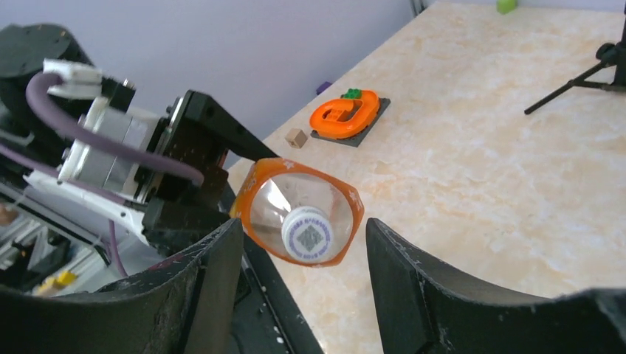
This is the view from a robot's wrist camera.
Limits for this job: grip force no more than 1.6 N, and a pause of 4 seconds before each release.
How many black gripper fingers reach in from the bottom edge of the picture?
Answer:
Two
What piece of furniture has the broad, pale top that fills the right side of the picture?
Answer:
Table
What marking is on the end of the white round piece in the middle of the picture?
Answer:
A grey diamond-shaped patch
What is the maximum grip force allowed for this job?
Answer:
The maximum grip force is 1.6 N.
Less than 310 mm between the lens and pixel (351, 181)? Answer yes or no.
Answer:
No.
